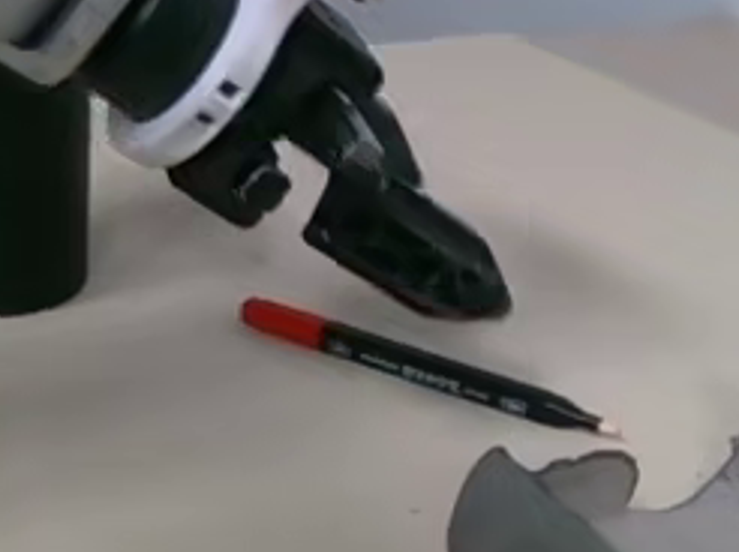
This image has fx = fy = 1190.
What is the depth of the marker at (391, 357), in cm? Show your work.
Real size ≈ 12.4 cm
Opposite edges: (240, 309), (603, 426)
Size in the image = √((603 − 240)² + (426 − 309)²) = 381 px
Depth = focal length × real size ÷ size in the image = 1190 × 12.4 ÷ 381 = 38.7 cm
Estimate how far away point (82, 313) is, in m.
0.415
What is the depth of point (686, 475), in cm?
32.6
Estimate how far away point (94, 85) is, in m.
0.320
